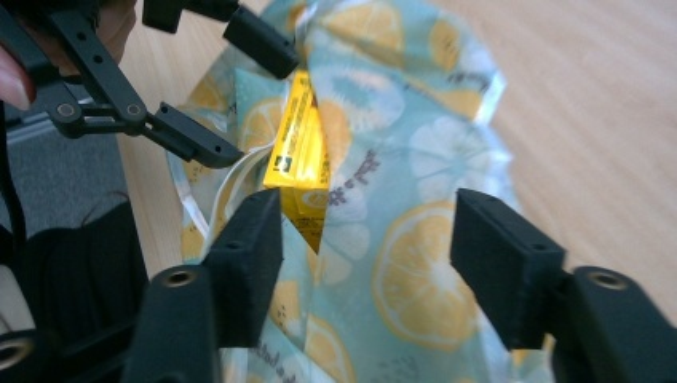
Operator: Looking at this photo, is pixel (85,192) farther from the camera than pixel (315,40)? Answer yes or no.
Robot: yes
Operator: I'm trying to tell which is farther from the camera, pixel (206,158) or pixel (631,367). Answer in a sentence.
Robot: I'd go with pixel (206,158).
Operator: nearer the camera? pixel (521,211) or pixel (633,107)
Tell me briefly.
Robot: Going with pixel (521,211).
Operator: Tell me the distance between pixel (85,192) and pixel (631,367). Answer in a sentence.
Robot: It comes to 121.0 cm.
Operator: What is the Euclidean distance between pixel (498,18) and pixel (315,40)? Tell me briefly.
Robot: Close to 26.3 cm.
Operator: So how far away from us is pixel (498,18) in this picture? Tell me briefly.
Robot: Maybe 36.0 cm.
